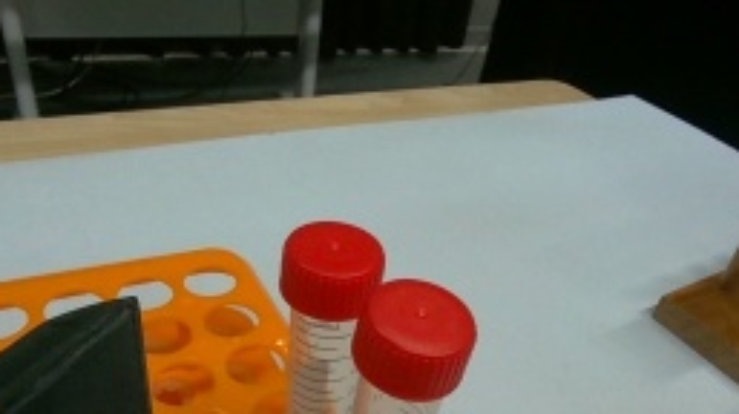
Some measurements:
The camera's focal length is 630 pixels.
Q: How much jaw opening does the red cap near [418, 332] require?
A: 20 millimetres
